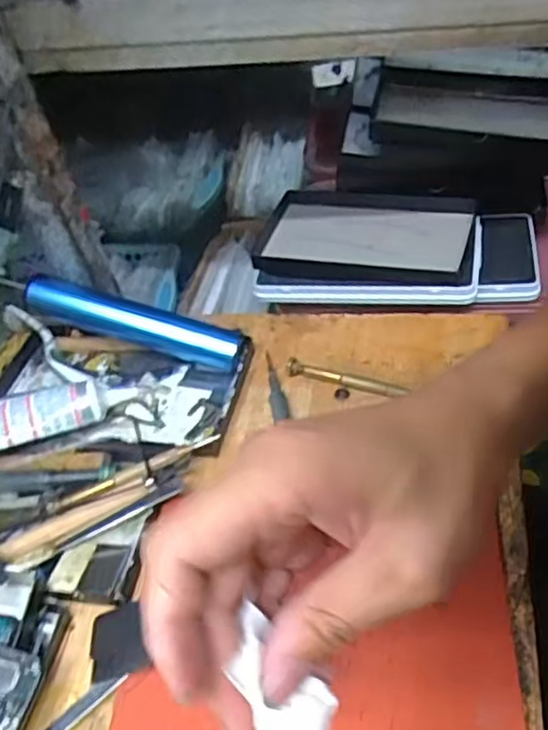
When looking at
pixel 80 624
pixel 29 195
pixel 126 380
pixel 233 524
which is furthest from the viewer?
pixel 126 380

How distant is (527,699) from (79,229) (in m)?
0.392

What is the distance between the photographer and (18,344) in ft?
1.762

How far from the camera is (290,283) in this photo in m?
0.538

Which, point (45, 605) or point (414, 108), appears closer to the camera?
point (45, 605)

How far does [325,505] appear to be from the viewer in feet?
0.650

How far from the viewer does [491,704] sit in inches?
12.08

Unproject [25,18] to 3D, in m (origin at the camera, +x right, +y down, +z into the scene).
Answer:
(-0.134, -0.189, 0.392)

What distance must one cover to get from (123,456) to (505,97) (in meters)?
0.437

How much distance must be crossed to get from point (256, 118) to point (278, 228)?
30.8 cm

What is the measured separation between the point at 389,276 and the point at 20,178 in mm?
260

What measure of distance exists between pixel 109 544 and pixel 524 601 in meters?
0.244

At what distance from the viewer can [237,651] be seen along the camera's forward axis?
0.207 m

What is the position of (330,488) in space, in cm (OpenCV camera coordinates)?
(1.7, 3.7, 19.6)

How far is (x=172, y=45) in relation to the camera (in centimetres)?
38.7

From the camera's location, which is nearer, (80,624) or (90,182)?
(80,624)

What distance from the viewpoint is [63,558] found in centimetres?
39.7

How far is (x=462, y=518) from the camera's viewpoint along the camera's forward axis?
20.6cm

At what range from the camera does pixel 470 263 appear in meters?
0.508

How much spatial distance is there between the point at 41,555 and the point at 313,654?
0.244 meters

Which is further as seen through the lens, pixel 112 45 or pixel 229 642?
pixel 112 45

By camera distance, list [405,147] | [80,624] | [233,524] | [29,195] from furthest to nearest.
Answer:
[405,147] → [29,195] → [80,624] → [233,524]

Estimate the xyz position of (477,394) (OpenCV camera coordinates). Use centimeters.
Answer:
(7.3, 1.1, 23.0)
